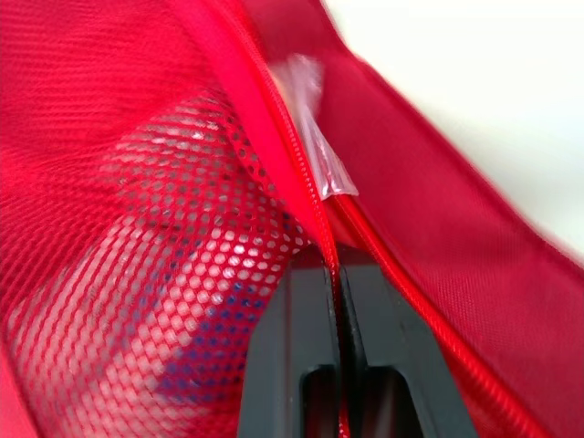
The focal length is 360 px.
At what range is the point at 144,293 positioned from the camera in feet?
0.320

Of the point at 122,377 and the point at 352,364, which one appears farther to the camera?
the point at 122,377

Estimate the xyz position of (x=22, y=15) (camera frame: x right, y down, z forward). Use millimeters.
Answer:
(-98, -74, 128)

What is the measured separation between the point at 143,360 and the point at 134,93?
3.31 inches

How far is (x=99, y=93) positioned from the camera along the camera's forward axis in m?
0.122

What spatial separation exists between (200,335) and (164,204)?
3.8 cm

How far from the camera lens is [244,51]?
9.7cm

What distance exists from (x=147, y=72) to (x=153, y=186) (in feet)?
0.138

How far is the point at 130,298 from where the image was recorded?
9.8cm

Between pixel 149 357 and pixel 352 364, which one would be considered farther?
pixel 149 357

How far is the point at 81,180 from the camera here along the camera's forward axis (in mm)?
113

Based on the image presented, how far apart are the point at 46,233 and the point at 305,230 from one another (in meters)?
0.082

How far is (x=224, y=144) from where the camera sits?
10.3 centimetres

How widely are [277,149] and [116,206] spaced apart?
0.053 meters

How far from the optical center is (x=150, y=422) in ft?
0.293

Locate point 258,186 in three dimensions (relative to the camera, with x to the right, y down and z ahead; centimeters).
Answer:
(-0.9, -0.9, 9.9)

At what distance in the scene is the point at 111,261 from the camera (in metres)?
0.103

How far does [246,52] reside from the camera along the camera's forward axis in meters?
0.097

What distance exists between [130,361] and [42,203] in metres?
0.061

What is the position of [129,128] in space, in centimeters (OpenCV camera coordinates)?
(-5.3, -2.9, 11.5)

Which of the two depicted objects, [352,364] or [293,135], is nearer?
[352,364]
